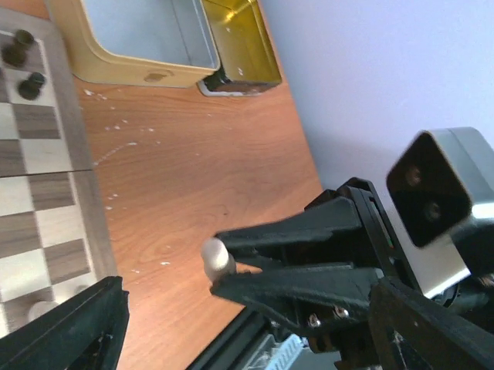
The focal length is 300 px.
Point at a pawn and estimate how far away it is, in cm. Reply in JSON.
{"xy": [217, 260], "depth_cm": 13.3}
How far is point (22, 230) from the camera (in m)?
0.22
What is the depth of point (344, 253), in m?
0.17
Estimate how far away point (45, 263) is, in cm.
23.1
